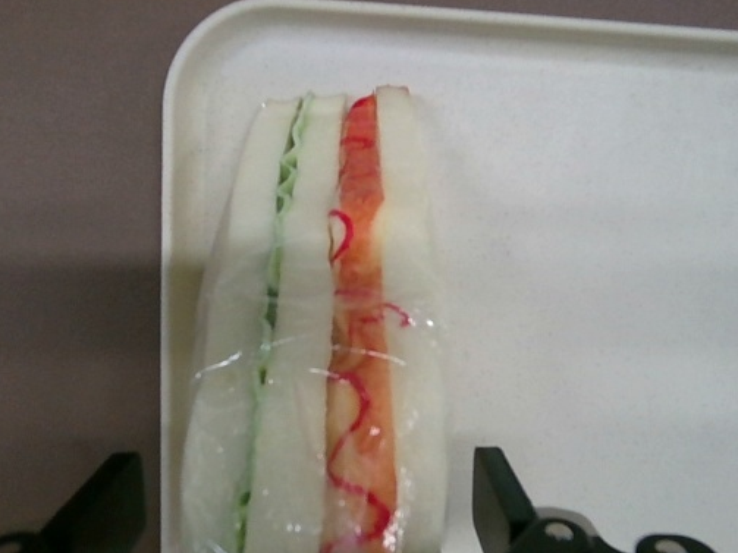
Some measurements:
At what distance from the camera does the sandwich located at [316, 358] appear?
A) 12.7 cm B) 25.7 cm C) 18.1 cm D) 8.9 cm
A) 12.7 cm
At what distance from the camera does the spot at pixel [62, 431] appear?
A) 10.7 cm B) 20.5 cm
B) 20.5 cm
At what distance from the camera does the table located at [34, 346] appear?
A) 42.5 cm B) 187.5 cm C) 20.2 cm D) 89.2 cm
C) 20.2 cm
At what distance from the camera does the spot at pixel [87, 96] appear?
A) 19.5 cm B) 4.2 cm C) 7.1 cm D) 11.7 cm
A) 19.5 cm
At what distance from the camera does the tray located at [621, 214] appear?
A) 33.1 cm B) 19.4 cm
B) 19.4 cm
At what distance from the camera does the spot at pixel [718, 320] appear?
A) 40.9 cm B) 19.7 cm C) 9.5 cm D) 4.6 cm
B) 19.7 cm
